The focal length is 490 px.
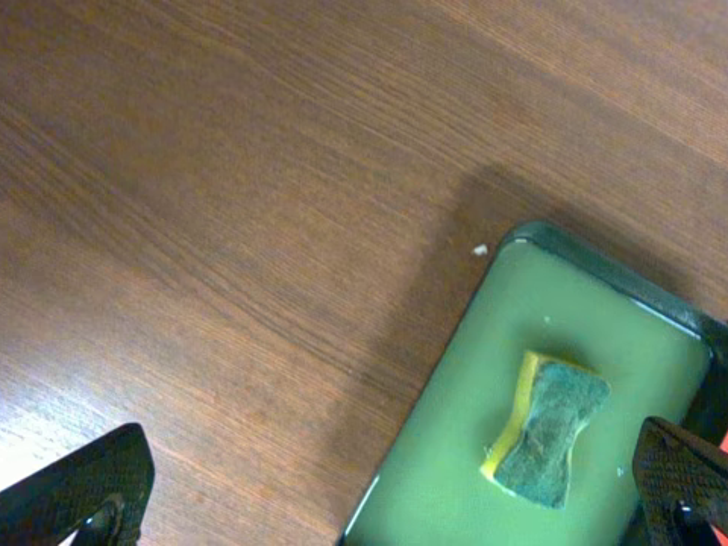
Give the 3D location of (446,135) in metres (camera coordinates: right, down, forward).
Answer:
(0.061, -0.101, 0.360)

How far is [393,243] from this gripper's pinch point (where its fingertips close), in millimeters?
267

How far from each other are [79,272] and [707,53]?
0.49 metres

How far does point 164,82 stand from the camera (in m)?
0.37

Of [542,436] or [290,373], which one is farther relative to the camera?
[290,373]

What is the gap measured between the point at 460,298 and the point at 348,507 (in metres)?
0.17

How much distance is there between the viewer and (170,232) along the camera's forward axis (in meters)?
0.36

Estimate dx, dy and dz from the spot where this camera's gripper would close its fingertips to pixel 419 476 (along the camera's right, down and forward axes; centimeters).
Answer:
(3.3, 10.9, 24.7)

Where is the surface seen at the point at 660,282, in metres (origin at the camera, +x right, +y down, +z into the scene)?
(0.218, 0.007, 0.346)

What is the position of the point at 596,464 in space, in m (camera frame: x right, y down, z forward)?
(0.165, 0.136, 0.336)

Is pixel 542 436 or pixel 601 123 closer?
pixel 542 436

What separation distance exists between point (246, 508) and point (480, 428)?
0.17m

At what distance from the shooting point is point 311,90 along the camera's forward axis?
1.203 ft

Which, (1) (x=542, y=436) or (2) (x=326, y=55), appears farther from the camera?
(2) (x=326, y=55)

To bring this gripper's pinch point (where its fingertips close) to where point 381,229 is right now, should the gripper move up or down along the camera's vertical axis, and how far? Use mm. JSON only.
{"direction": "up", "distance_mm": 65}

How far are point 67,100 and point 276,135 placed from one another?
0.15 m

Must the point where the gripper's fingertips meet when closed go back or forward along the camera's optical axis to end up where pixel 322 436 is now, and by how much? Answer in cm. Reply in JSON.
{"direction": "forward", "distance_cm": 25.4}

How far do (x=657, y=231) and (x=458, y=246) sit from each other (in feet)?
0.49

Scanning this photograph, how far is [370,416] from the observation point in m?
0.35

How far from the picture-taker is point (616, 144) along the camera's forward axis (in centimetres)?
35.4

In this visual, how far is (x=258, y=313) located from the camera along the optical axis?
0.36 meters

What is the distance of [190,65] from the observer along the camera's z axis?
1.218 feet

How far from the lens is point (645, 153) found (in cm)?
35.3

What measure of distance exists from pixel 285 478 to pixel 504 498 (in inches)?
6.06

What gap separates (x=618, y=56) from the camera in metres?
0.36
